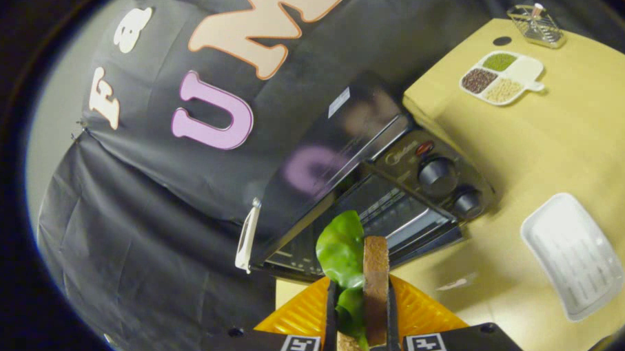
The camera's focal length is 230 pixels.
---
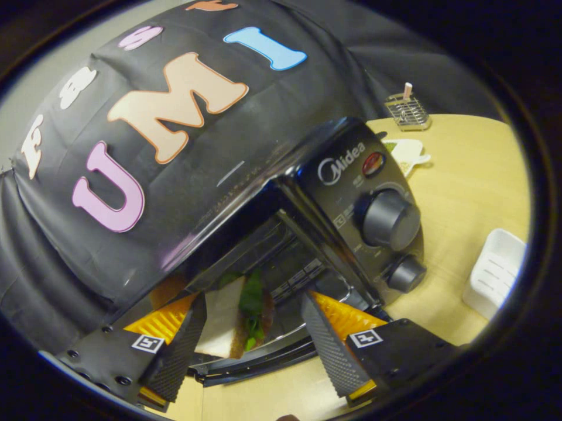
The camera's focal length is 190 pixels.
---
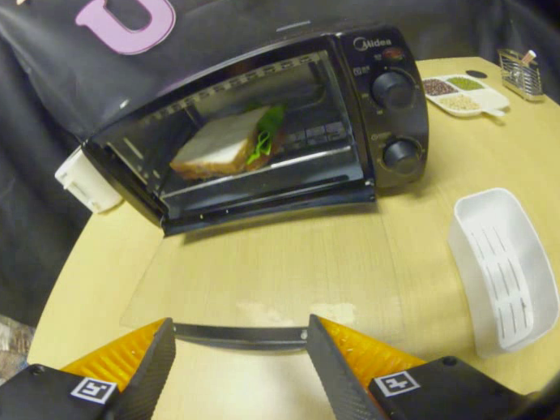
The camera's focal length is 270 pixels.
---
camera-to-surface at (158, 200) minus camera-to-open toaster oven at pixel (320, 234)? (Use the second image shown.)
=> The surface at (158, 200) sits 0.399 meters further back.
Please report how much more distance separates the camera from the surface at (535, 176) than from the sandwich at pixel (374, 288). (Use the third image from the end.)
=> Looks like 0.075 meters.
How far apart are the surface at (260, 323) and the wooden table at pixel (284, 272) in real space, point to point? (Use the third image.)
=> Around 0.066 meters, point to point.
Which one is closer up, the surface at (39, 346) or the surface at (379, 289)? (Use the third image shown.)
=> It looks like the surface at (379, 289) is nearer.
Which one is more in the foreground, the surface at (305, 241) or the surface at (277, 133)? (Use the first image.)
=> That would be the surface at (305, 241).
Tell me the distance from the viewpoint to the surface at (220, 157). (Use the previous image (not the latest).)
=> Roughly 0.508 meters.
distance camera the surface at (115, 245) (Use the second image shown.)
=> I'd say 0.478 meters.
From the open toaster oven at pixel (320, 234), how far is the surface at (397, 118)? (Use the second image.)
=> Best guess: 0.500 meters.
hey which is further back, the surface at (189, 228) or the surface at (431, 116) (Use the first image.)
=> I think the surface at (189, 228).
